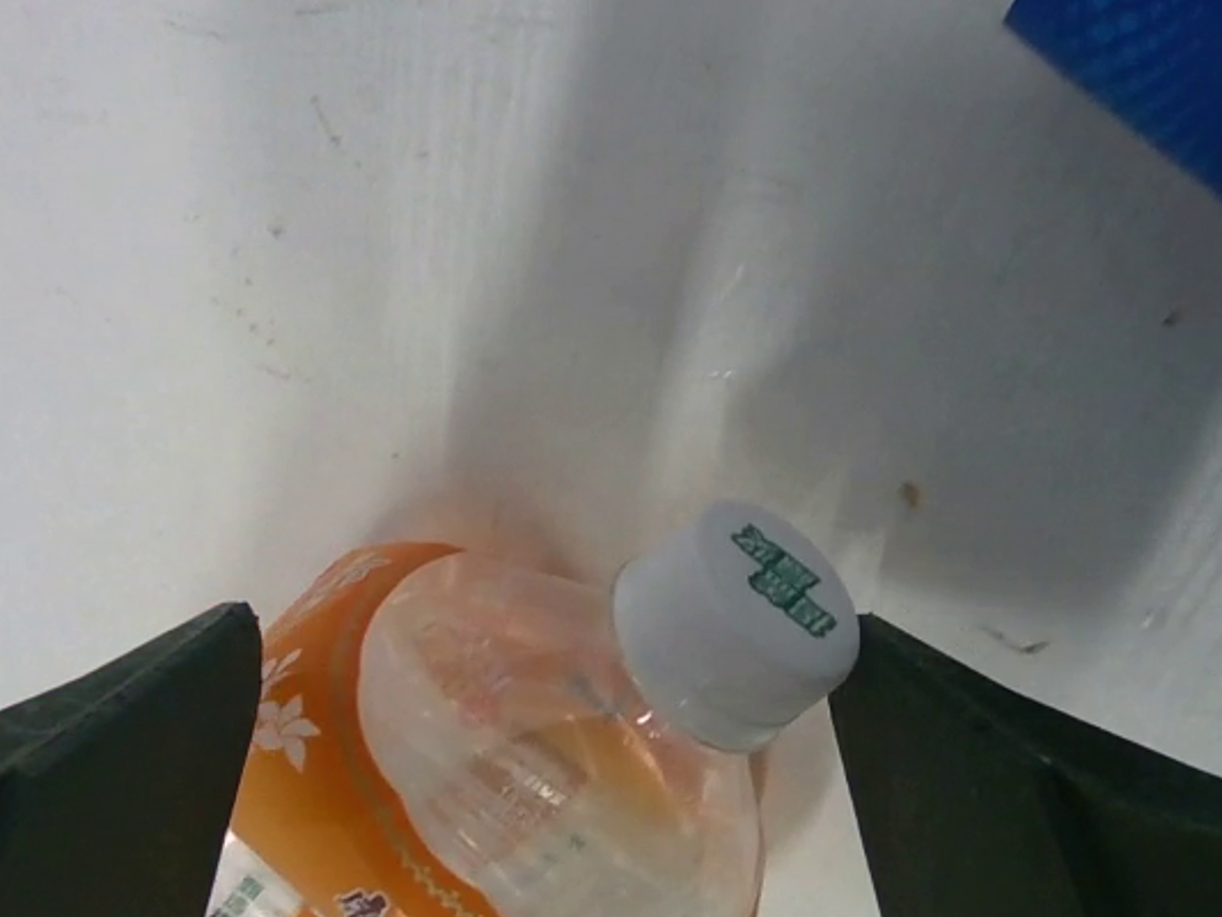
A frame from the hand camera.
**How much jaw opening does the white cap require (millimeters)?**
29 mm

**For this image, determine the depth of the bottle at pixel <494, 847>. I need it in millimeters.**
141 mm

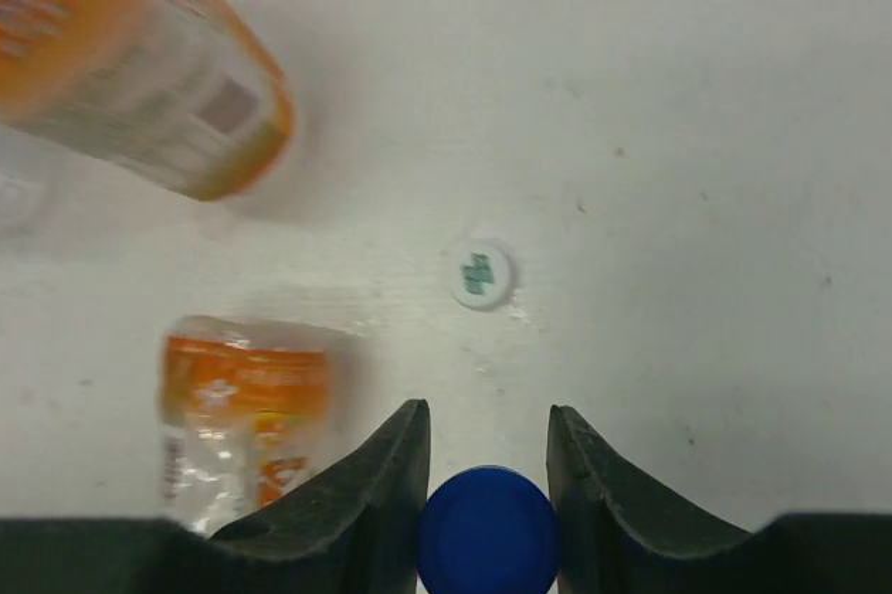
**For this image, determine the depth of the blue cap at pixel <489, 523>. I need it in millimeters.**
116 mm

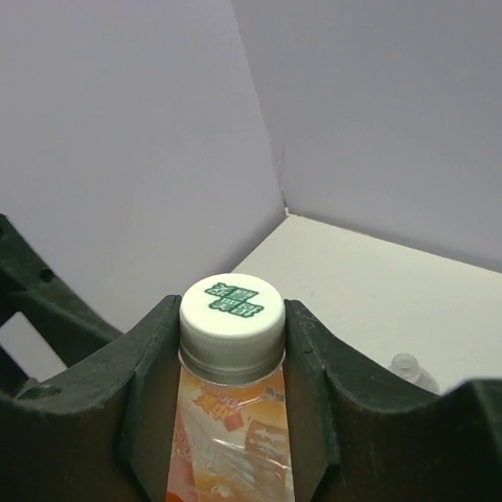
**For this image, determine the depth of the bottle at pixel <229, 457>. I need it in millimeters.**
141 mm

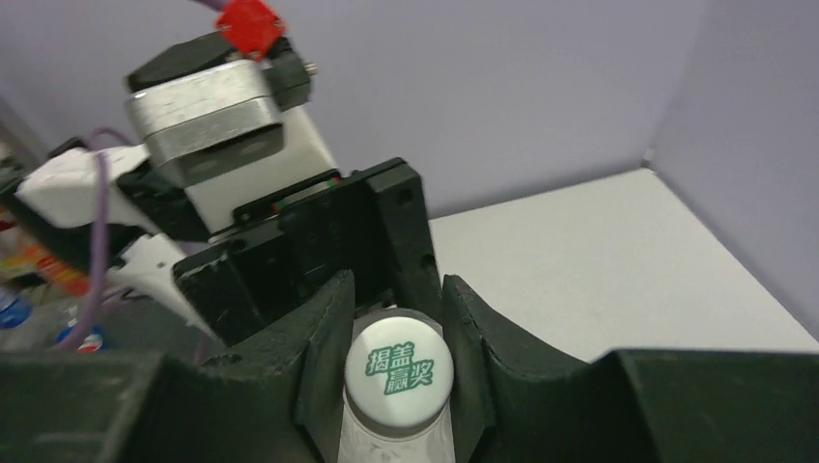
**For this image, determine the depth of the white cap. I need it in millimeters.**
112 mm

